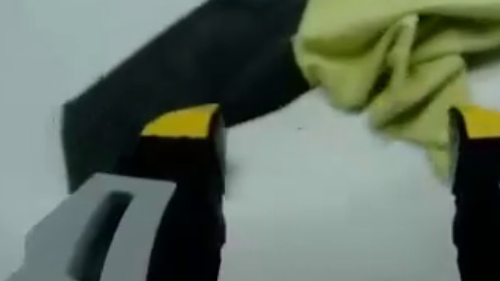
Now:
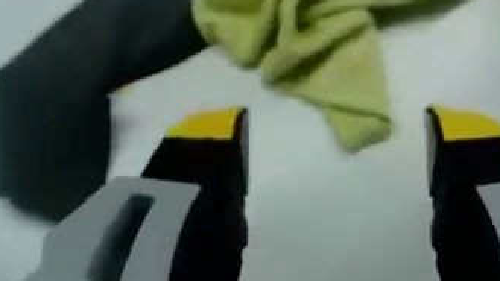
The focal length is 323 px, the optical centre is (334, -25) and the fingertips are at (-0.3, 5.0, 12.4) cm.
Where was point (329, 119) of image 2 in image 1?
[429, 157]
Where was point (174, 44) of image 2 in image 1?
[275, 86]
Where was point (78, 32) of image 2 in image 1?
[164, 68]
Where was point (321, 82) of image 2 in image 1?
[425, 125]
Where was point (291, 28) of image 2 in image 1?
[402, 76]
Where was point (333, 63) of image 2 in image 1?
[434, 107]
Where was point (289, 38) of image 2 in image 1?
[400, 86]
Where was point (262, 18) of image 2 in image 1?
[370, 65]
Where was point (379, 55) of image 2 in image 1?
[469, 97]
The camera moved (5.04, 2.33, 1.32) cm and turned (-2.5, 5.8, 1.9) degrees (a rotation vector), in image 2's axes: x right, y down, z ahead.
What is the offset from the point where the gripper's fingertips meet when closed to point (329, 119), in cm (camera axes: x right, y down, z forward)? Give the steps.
In image 1: (429, 157)
Lens distortion: too large to triangulate
Depth ≈ 16.8 cm
Right of the camera ≈ -0.3 cm
Down from the camera ≈ 8.0 cm
Offset = (right, down, depth) − fingertips = (-0.3, 8.0, 16.8) − (-0.3, 5.0, 12.4) = (0.0, 3.0, 4.4) cm
Would the fingertips close on that exact spot? no
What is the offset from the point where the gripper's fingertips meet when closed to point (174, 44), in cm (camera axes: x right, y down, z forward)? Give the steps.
In image 1: (275, 86)
Lens distortion: too large to triangulate
Depth ≈ 20.1 cm
Right of the camera ≈ -11.1 cm
Down from the camera ≈ 4.8 cm
Offset = (right, down, depth) − fingertips = (-11.1, 4.8, 20.1) − (-0.3, 5.0, 12.4) = (-10.8, -0.2, 7.7) cm
Would the fingertips close on that exact spot? no
